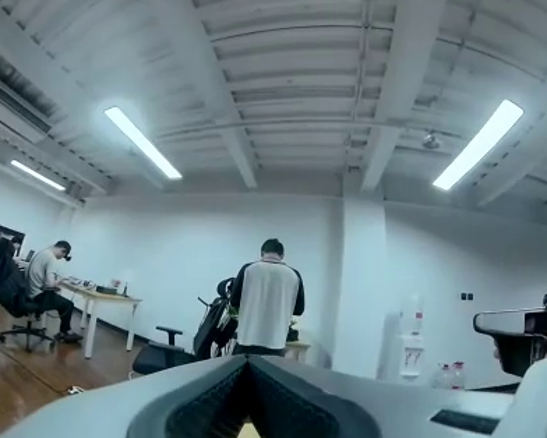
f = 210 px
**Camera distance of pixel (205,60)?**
140 centimetres

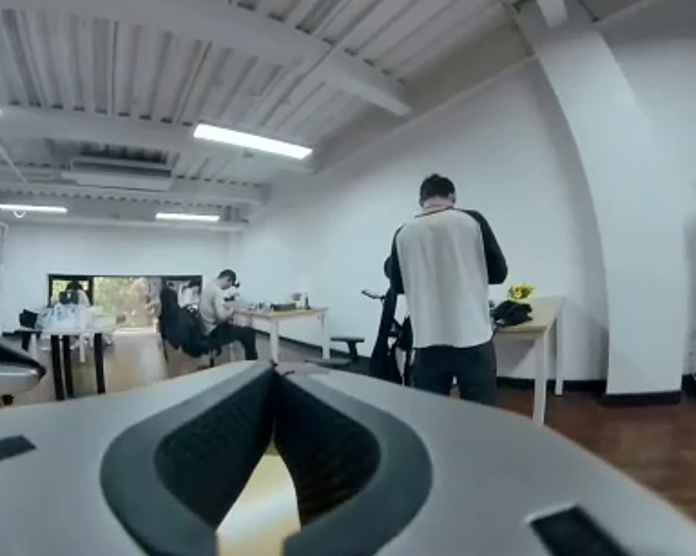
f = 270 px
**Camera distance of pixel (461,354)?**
114 centimetres

